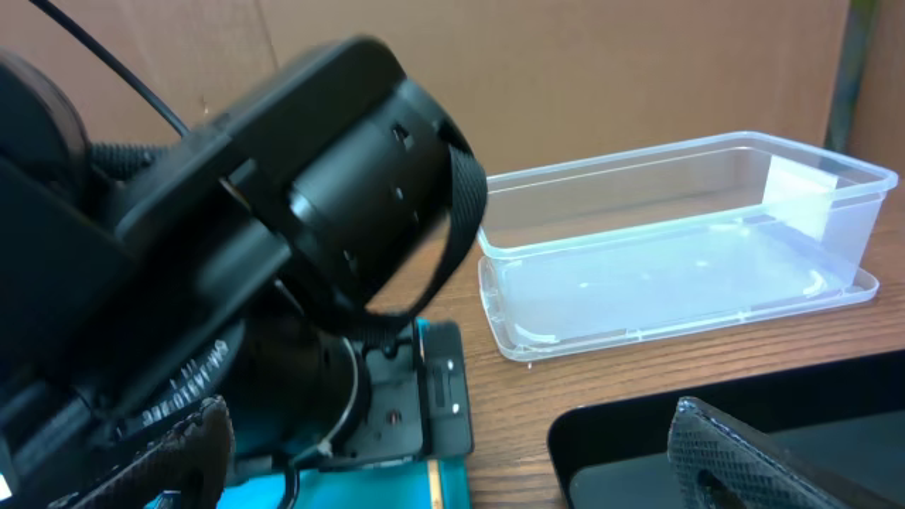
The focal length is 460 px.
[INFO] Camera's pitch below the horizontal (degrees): 25°
